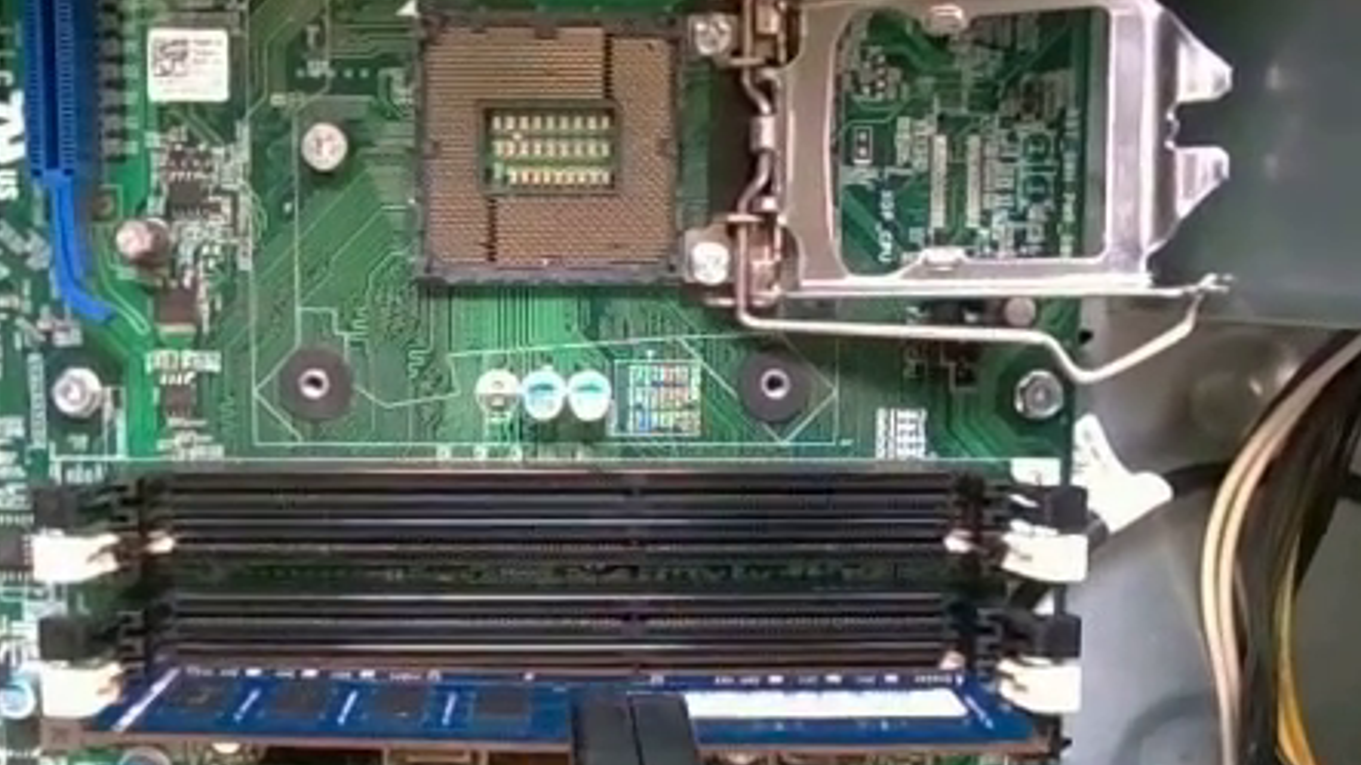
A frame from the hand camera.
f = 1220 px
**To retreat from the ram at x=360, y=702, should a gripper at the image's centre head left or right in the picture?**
right

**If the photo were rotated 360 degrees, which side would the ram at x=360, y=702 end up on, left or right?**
left

